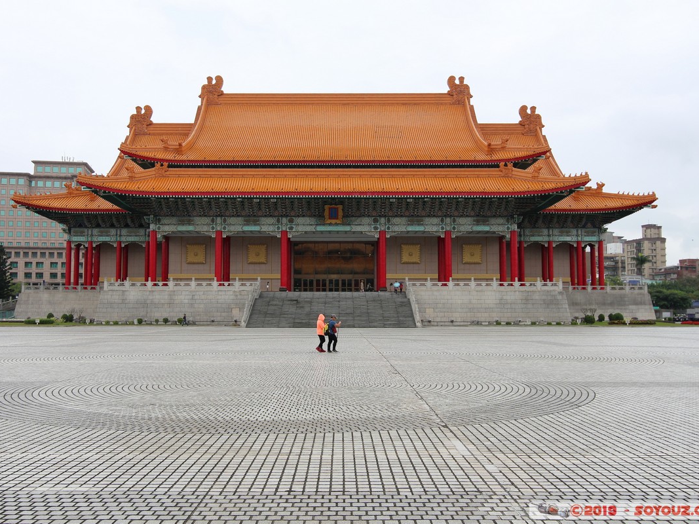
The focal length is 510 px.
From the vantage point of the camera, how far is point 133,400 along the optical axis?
823cm

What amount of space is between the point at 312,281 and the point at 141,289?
14333mm

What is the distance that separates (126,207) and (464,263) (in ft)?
86.6

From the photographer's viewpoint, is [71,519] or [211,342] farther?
[211,342]

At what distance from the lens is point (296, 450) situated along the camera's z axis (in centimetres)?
569

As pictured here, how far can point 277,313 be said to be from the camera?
104ft

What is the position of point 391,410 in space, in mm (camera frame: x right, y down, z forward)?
(612, 2172, 7555)

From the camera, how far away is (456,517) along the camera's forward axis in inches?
160

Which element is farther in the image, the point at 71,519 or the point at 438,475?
the point at 438,475

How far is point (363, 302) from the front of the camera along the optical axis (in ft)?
109

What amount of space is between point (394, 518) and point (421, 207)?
34956 mm

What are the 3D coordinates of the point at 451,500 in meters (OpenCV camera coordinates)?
(0.86, 2.02, 4.38)

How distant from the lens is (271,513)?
4105mm

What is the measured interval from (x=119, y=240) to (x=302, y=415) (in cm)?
3836

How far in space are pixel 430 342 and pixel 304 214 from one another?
2127 cm

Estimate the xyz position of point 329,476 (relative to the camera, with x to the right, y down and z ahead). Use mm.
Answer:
(-194, 2034, 4880)

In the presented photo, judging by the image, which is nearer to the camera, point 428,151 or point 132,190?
point 132,190

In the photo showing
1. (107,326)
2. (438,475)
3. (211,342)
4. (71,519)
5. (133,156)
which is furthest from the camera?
(133,156)

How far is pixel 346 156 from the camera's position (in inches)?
1602

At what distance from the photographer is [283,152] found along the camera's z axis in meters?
41.6

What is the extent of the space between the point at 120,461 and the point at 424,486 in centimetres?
311

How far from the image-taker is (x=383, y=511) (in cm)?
417

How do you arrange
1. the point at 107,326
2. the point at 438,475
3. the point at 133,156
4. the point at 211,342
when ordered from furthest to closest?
1. the point at 133,156
2. the point at 107,326
3. the point at 211,342
4. the point at 438,475
